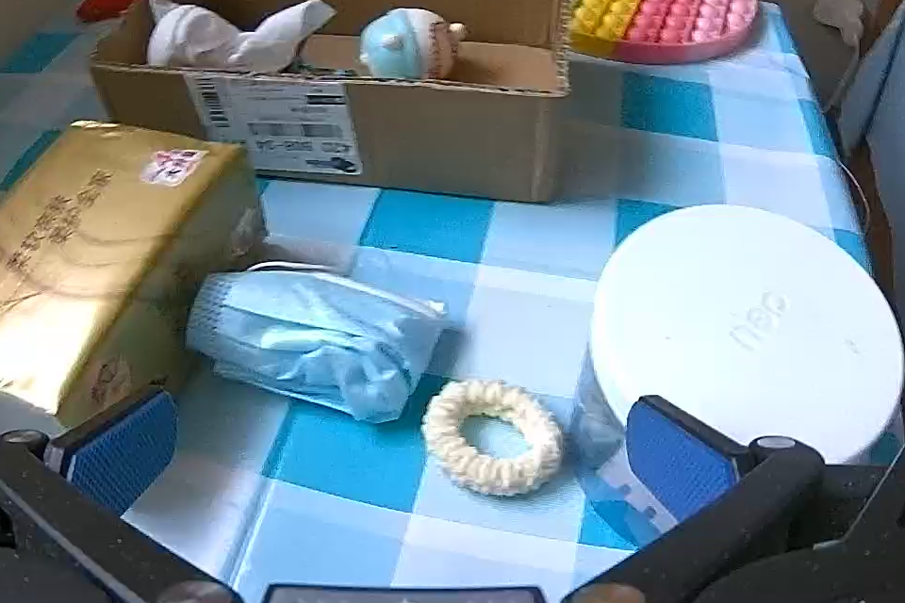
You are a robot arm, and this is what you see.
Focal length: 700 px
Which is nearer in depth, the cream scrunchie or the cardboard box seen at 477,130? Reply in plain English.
The cream scrunchie.
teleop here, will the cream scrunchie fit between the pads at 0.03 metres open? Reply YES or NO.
NO.
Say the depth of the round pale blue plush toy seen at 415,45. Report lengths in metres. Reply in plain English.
The depth is 0.338 metres.
